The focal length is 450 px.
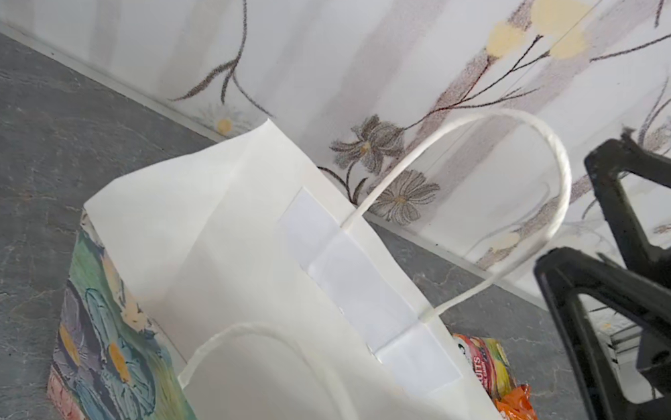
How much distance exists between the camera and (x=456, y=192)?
714 millimetres

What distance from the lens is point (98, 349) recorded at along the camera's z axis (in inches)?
8.33

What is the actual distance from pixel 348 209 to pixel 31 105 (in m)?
0.41

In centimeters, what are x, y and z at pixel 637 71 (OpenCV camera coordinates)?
(34.4, -14.4, 58.6)

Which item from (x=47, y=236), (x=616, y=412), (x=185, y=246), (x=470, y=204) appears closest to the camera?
(x=616, y=412)

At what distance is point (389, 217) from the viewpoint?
0.75 metres

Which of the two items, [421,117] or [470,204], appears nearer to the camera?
[421,117]

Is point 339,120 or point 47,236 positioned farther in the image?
point 339,120

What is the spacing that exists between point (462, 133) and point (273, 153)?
44.1 centimetres

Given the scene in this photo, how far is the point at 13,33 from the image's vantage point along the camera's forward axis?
52.0 centimetres

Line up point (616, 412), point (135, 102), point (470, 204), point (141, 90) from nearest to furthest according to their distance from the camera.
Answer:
point (616, 412) < point (135, 102) < point (141, 90) < point (470, 204)

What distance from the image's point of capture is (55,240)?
0.40 meters

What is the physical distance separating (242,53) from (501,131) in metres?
0.35

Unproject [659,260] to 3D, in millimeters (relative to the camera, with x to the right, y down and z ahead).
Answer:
(149, 24, 227)

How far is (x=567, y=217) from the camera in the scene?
74.9 centimetres

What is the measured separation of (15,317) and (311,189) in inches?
11.51

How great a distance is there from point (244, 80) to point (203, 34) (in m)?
0.07

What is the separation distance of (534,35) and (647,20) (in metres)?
0.11

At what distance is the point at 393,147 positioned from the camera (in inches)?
25.89

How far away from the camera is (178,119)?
0.59 metres

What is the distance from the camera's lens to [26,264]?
378 mm

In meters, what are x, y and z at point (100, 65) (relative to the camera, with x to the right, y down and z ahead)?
(-0.300, -0.169, 0.564)
